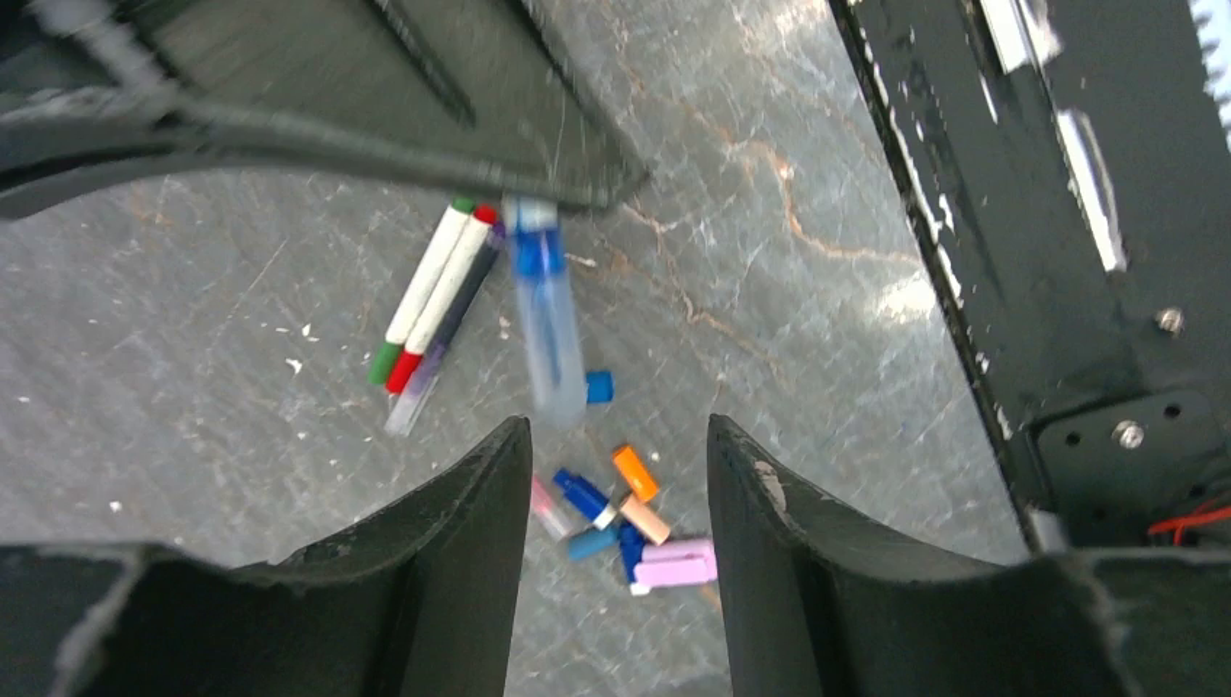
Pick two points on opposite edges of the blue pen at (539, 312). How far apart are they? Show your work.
Real size: about 1.1 cm
Edges: (521, 315), (574, 307)
Size in the image = sqrt((574 - 521)^2 + (315 - 307)^2) = 54 px
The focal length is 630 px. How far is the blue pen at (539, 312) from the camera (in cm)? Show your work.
Depth = focal length * real size / size in the image = 630 * 1.1 / 54 = 12.8 cm
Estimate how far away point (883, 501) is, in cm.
32.2
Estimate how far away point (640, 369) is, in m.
0.34
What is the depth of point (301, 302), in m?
0.37
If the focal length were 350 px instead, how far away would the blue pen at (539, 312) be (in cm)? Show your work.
Depth = focal length * real size / size in the image = 350 * 1.1 / 54 = 7.1 cm
